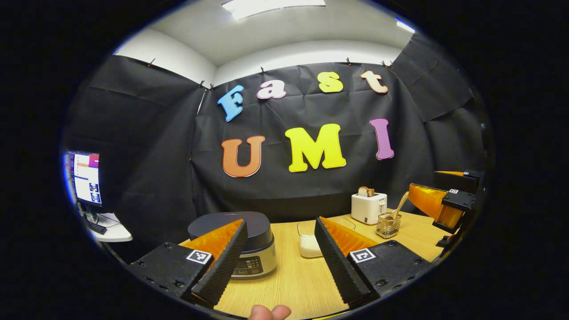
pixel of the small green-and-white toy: Not visible
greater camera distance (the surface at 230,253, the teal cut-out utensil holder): Not in frame
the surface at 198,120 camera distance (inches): 38.1
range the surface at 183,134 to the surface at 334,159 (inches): 42.7
